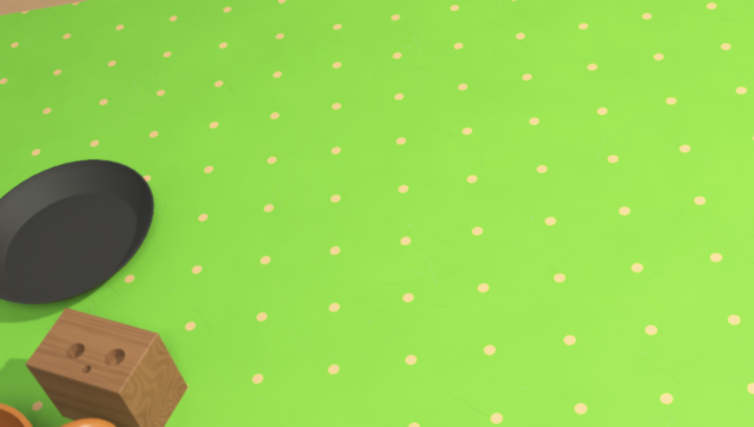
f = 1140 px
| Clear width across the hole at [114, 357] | 1.2 cm |
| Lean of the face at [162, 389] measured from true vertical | 0 deg |
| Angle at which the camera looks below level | 46 deg |
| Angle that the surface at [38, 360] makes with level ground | 0 deg |
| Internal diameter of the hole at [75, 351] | 1.1 cm |
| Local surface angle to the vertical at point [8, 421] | 0 deg |
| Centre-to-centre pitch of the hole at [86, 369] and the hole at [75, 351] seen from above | 1.7 cm |
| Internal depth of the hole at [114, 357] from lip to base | 0.7 cm |
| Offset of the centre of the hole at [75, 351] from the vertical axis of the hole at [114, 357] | 2.6 cm |
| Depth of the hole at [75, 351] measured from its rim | 0.9 cm |
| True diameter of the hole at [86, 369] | 0.5 cm |
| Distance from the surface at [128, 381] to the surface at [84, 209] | 21.2 cm |
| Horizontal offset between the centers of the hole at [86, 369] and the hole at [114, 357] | 1.7 cm |
